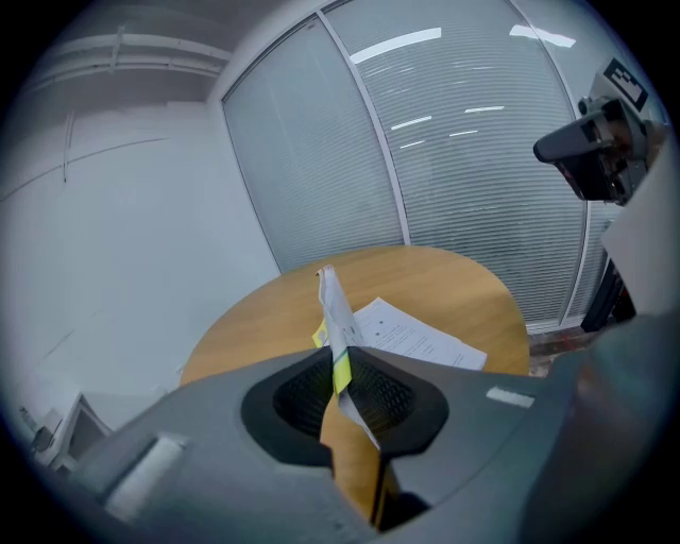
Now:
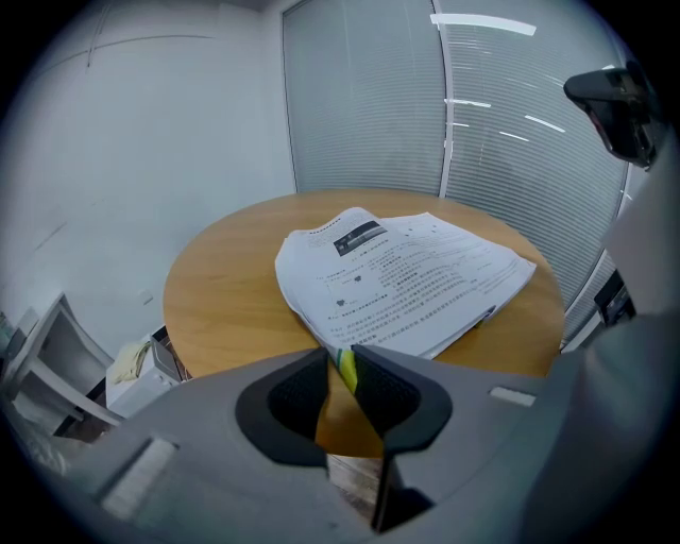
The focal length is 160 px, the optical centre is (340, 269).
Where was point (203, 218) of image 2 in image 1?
[200, 314]
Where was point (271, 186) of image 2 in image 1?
[255, 269]
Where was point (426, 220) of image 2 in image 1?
[376, 310]
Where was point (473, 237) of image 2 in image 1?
[420, 325]
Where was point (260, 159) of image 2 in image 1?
[238, 248]
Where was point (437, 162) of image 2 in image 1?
[391, 207]
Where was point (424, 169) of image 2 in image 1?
[382, 219]
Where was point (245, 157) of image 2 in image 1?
[224, 250]
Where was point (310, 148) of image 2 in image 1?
[279, 227]
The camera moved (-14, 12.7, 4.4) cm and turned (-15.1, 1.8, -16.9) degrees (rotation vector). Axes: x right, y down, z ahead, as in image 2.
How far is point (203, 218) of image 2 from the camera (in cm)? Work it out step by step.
Same point in image 1: (200, 314)
Lens distortion: too large to triangulate
Depth ≈ 90.7 cm
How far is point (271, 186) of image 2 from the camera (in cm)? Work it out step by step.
Same point in image 1: (255, 269)
Lens distortion: too large to triangulate
Depth ≈ 115.8 cm
